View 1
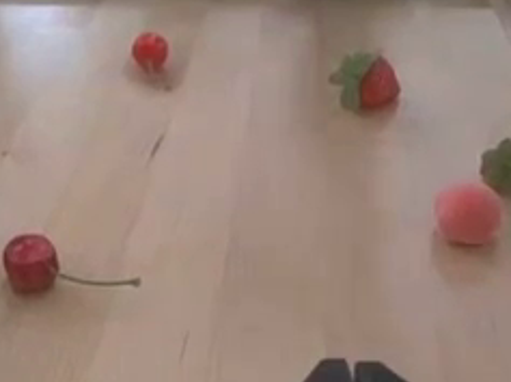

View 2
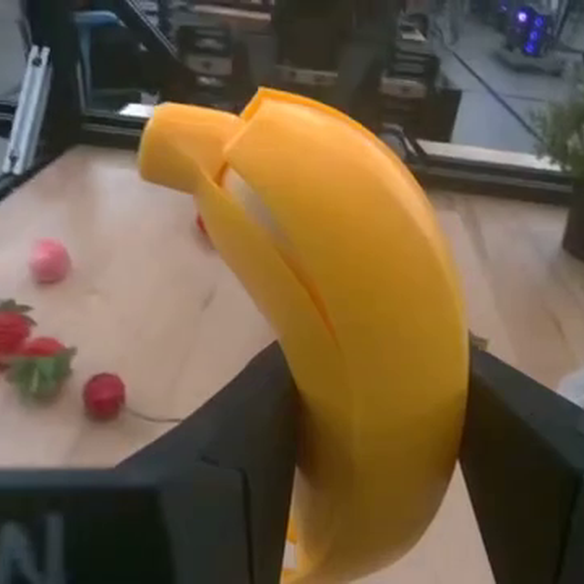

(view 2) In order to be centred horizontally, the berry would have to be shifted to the right.
